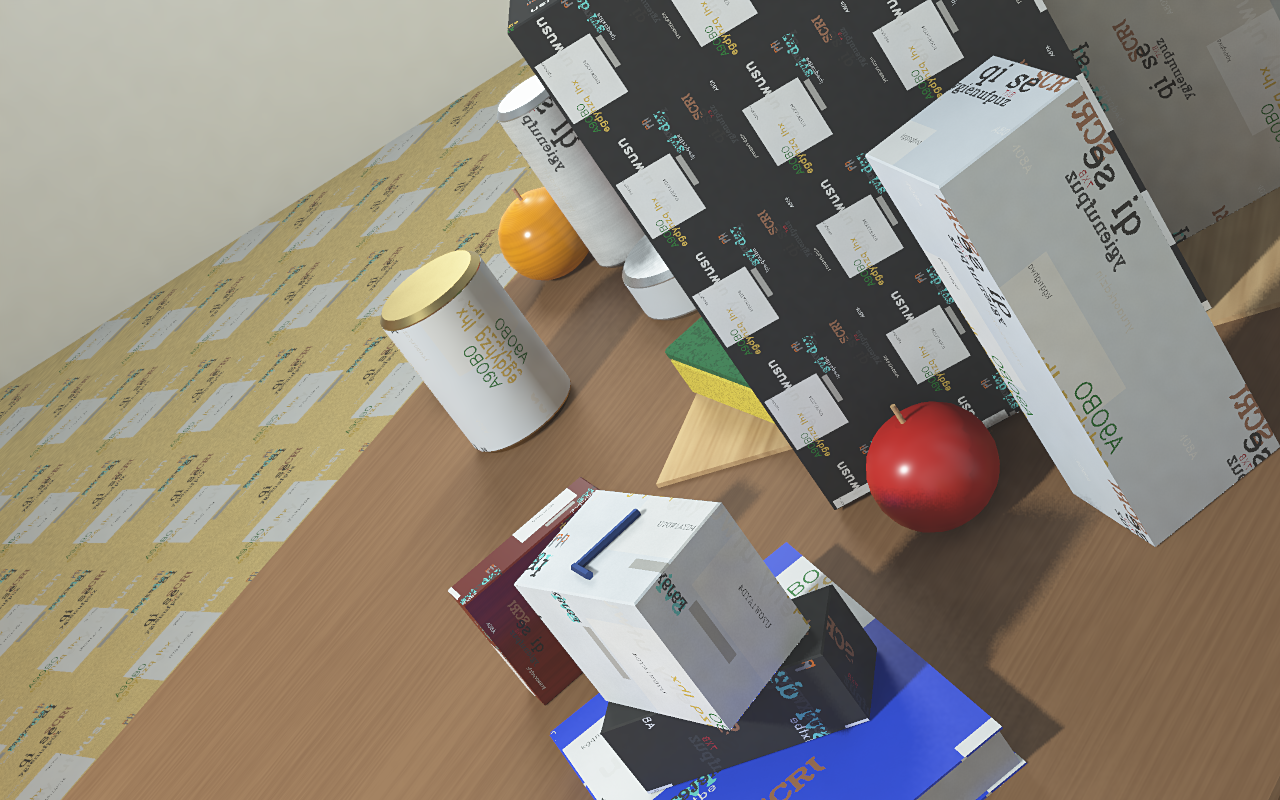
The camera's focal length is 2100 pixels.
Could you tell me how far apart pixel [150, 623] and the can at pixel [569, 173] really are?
2074 mm
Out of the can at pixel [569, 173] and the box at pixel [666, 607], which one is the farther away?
The can
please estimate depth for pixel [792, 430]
1010 mm
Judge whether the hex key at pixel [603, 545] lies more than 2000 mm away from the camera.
No
